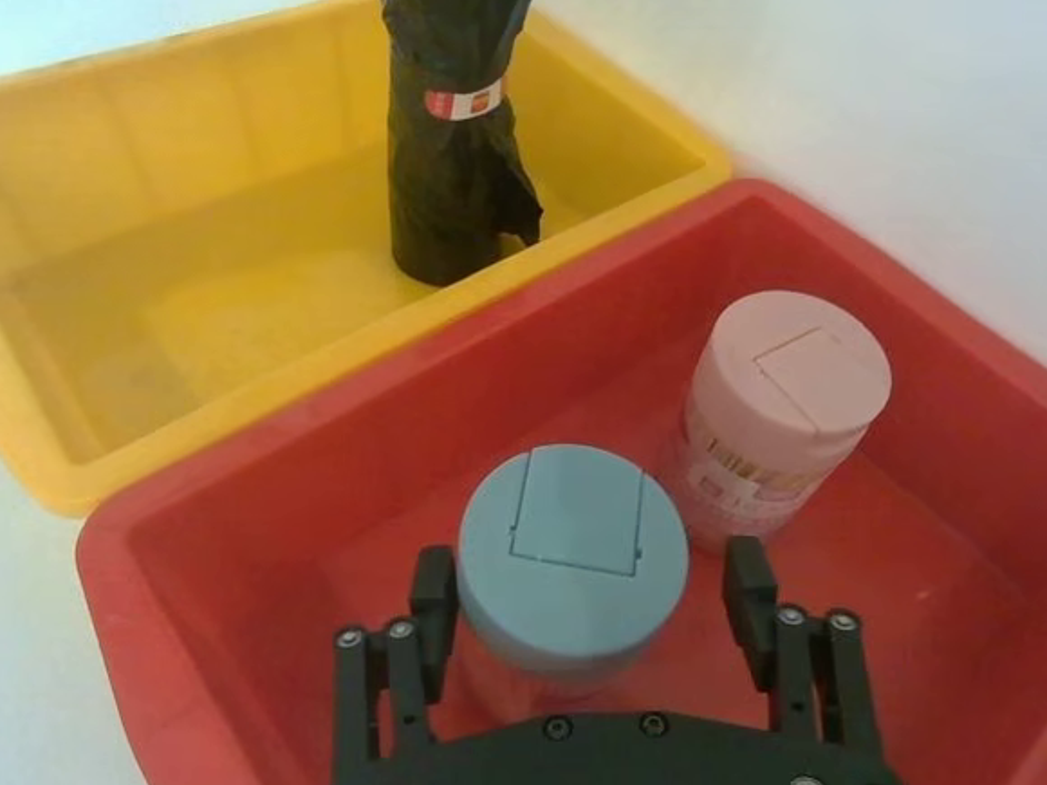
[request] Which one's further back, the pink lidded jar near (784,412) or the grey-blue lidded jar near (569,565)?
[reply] The pink lidded jar
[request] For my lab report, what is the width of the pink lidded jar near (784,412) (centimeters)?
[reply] 4.6 cm
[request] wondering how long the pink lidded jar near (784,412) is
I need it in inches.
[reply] 3.0 in
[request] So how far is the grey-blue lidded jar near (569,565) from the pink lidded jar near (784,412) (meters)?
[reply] 0.068 m
